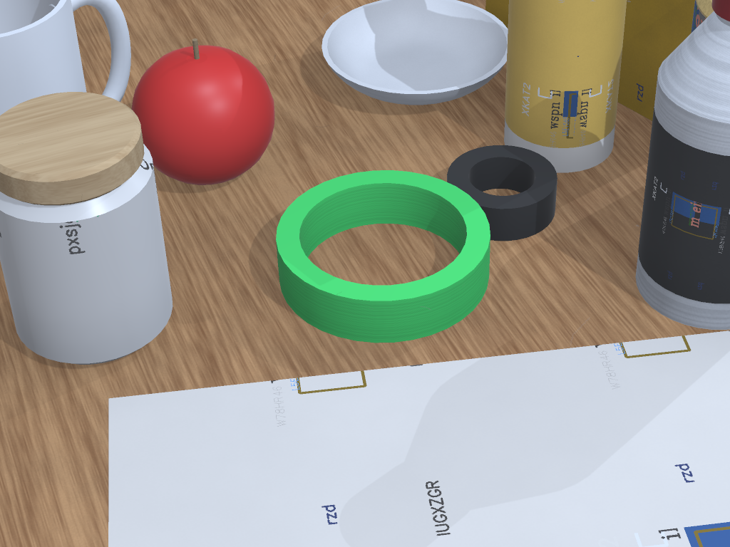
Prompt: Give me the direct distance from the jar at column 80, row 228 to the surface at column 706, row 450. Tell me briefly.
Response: 0.266 m

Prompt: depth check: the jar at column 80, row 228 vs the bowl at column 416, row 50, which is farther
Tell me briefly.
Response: the bowl

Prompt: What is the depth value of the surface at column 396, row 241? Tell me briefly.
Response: 0.720 m or so.

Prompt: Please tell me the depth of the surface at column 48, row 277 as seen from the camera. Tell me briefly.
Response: Roughly 0.620 m.

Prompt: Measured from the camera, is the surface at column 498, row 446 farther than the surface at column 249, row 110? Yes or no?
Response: no

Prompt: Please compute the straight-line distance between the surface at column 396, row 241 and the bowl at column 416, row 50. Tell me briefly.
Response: Around 0.169 m, point to point.

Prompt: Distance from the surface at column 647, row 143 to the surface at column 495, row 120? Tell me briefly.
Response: About 0.080 m apart.

